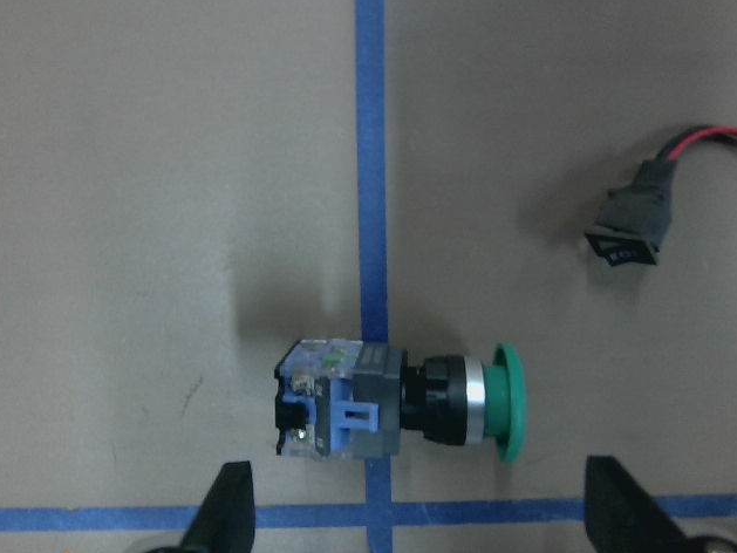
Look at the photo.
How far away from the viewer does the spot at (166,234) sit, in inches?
7.7 in
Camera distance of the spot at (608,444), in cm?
21.2 cm
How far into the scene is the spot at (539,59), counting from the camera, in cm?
18.9 cm
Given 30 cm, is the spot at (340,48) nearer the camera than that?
Yes
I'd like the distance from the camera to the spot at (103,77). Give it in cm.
18.8 cm
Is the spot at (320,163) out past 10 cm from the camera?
Yes
